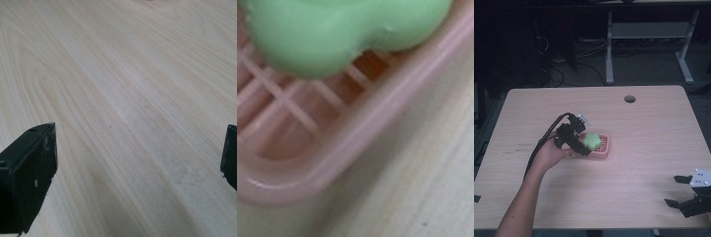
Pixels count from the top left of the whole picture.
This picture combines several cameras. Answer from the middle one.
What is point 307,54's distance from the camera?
0.116m

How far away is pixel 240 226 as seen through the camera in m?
0.161

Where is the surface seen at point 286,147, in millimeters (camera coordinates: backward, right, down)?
(-147, -20, 8)

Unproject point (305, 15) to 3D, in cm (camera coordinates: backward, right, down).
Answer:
(-11.3, -1.1, -2.4)

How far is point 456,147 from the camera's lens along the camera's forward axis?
16.6 centimetres

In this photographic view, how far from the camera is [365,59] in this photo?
0.474 feet

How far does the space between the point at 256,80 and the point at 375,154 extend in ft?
0.149

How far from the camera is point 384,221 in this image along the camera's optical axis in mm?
164

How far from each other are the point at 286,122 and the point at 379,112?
30 mm

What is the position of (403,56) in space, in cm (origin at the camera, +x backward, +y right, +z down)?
(-13.6, 1.3, -1.7)

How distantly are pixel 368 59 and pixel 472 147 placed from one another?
49 mm

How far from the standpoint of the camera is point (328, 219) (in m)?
0.163

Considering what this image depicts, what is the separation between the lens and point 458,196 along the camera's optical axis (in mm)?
166

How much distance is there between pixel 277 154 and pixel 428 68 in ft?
0.163

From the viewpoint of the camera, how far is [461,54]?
167mm

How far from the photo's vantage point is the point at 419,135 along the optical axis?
16.6 centimetres

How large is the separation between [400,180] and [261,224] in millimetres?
46
